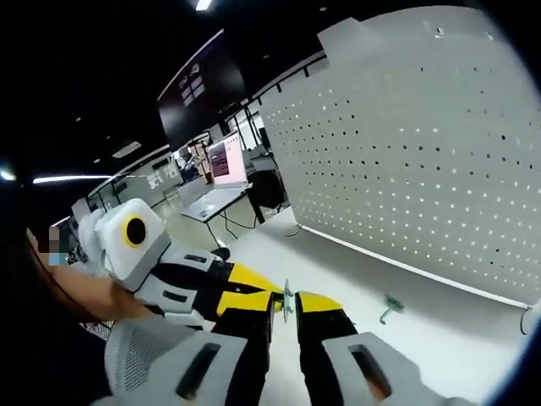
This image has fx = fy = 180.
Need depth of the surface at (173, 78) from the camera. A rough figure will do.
57 centimeters
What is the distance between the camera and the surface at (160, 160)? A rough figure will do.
477 centimeters
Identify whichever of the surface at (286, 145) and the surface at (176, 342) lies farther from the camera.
The surface at (286, 145)
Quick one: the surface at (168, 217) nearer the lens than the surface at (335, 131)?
No
